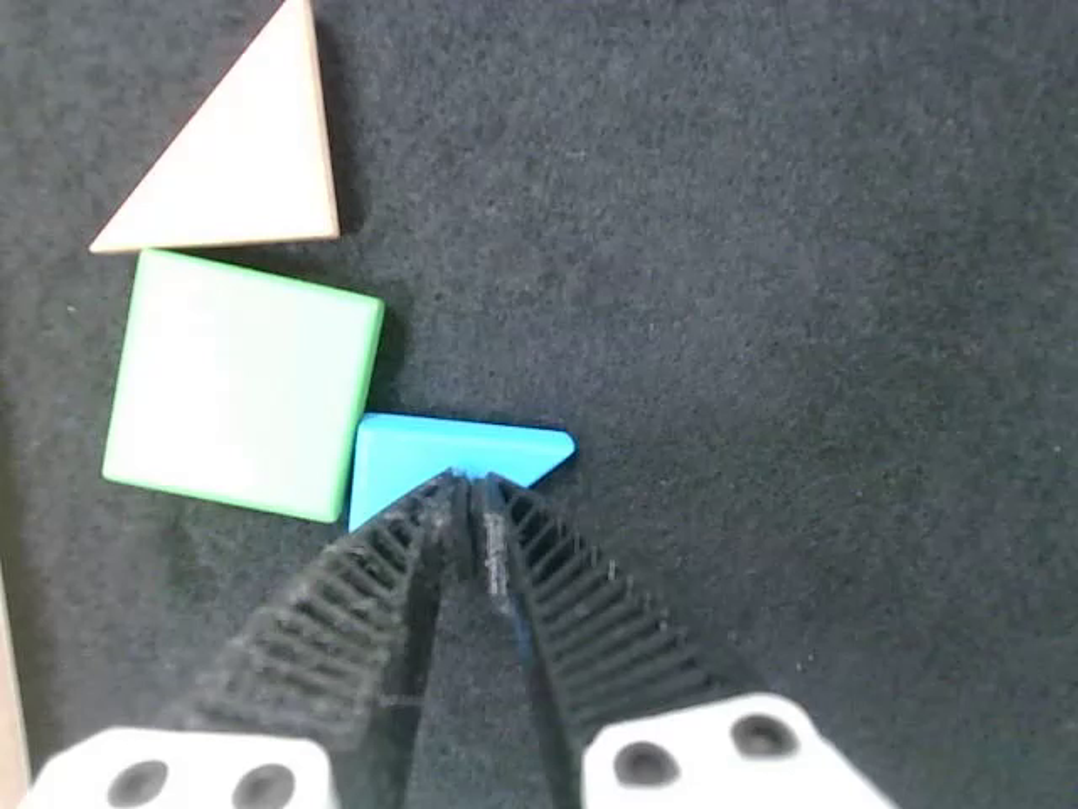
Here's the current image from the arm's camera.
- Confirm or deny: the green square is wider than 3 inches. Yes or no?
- No.
